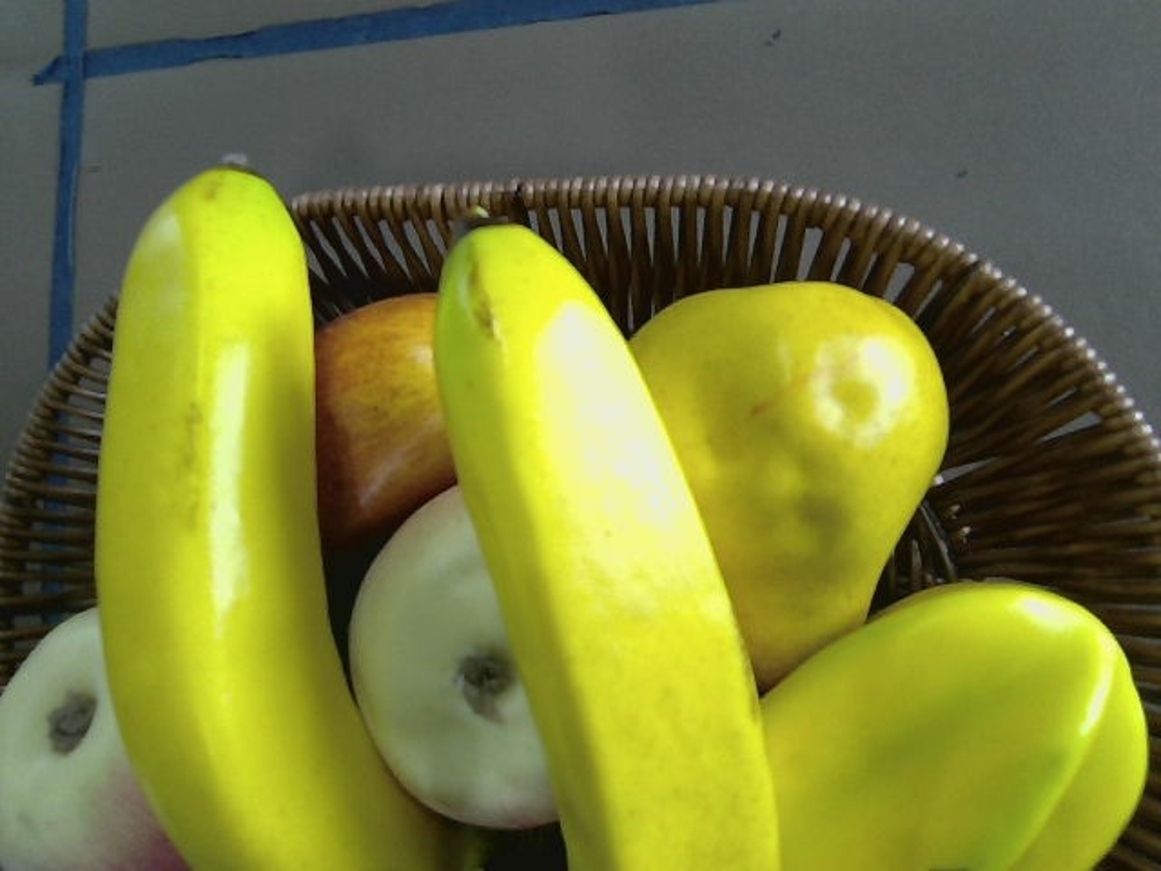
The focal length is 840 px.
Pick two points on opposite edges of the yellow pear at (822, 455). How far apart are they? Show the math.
Physical size ≈ 6.6 cm
Edge pixels: (758, 286), (874, 590)
Apparent size = √((874 − 758)² + (590 − 286)²) = 325 px
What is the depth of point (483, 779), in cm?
16.9
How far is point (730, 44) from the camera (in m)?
0.241
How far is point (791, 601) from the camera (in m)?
0.168
